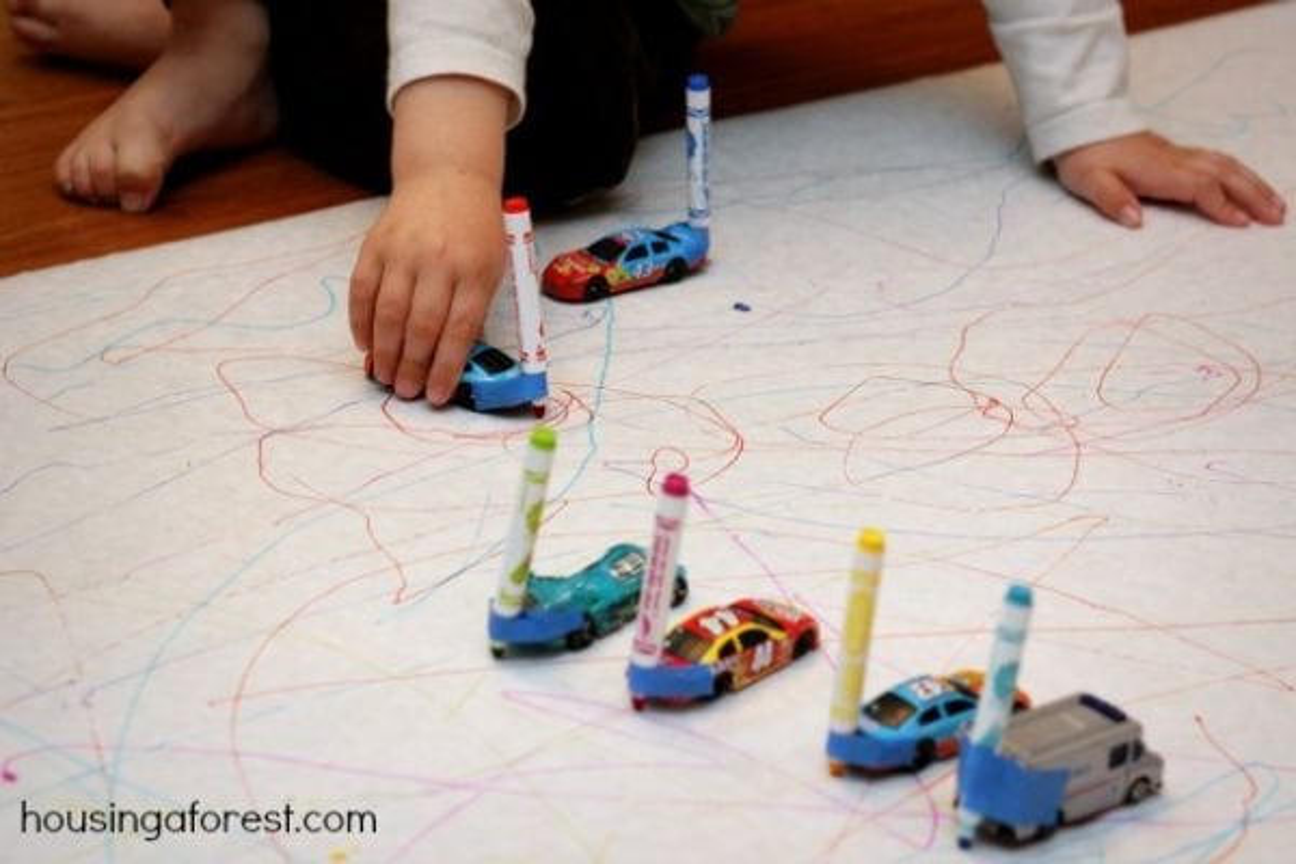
> At what distance from the camera does the shirt cuff at (459, 65) appear?
I'd say 1.40 metres.
> Which is nearest the camera out of the blue marker at (999, 687) and the surface at (513, 411)?
The blue marker at (999, 687) is closest.
> Guess how far the green marker at (525, 523) is from the lens.
It's about 1.09 metres away.
> Relative to the surface at (1156, 182), how far back does the surface at (1197, 70) sit?
About 0.24 metres.
> The yellow marker at (856, 631) — depth?
The yellow marker at (856, 631) sits about 1.02 metres away.
> Depth estimate for the surface at (582, 392), please.
Looks like 1.37 metres.
> Give the 3D distance separating the green marker at (525, 523) and the blue marker at (999, 687).
About 0.20 metres.
